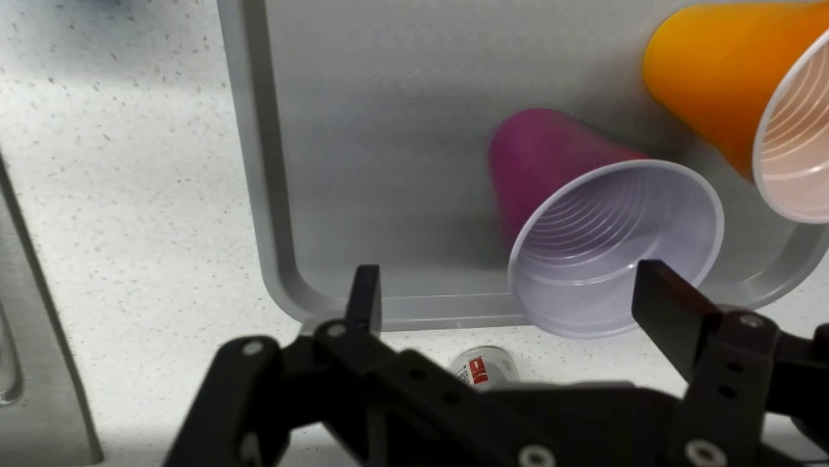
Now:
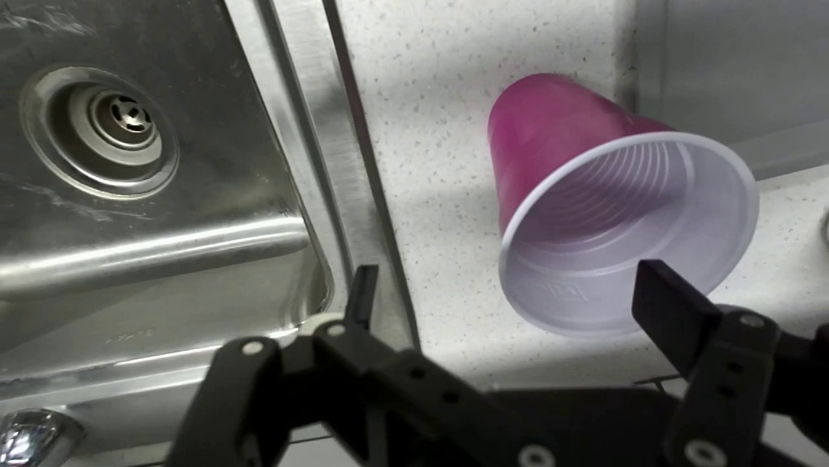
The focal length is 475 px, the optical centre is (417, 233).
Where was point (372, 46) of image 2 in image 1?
[18, 131]
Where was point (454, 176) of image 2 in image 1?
[108, 252]
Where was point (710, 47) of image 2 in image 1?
[322, 202]
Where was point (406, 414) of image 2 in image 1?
on the gripper
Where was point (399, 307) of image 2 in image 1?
[59, 356]
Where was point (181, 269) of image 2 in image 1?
out of view
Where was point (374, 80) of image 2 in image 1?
[21, 158]
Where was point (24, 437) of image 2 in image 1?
out of view
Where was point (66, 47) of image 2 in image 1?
out of view
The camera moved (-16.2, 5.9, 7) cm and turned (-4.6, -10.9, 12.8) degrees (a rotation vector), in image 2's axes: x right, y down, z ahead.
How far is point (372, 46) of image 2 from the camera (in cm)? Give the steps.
Match in image 1: (18, 131)
Lens distortion: small
Corrected for the turn = (18, 131) rotated by (4.6, 10.9, -12.8) degrees = (134, 178)
Disparity in x = 134 - 372 = -238 px
Pixels from centre = 134 - 417 = -283 px
Depth = (focal length · move right - pixels from centre · move ahead) / disparity = (475 · (-16.2) - (-283) · 7) / (-238) = (-7695 - (-1981)) / (-238) = -5714 / (-238) = 24.0 cm
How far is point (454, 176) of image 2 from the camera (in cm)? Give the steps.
Match in image 1: (108, 252)
Lens distortion: small
Corrected for the turn = (108, 252) rotated by (4.6, 10.9, -12.8) degrees = (231, 266)
Disparity in x = 231 - 454 = -223 px
Pixels from centre = 231 - 417 = -186 px
Depth = (focal length · move right - pixels from centre · move ahead) / disparity = (475 · (-16.2) - (-186) · 7) / (-223) = (-7695 - (-1302)) / (-223) = -6393 / (-223) = 28.7 cm
